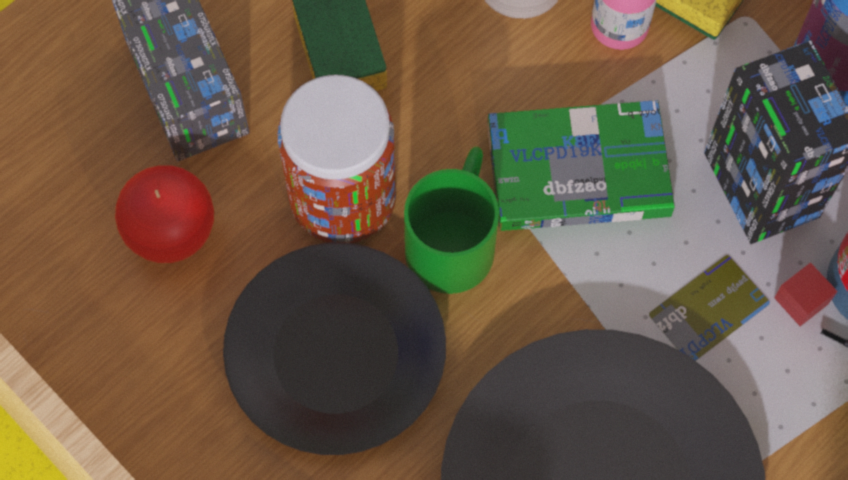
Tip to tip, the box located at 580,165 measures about 0.14m.
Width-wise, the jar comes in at 0.08m.
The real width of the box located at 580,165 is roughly 0.10m.
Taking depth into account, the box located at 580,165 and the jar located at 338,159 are 0.23m apart.
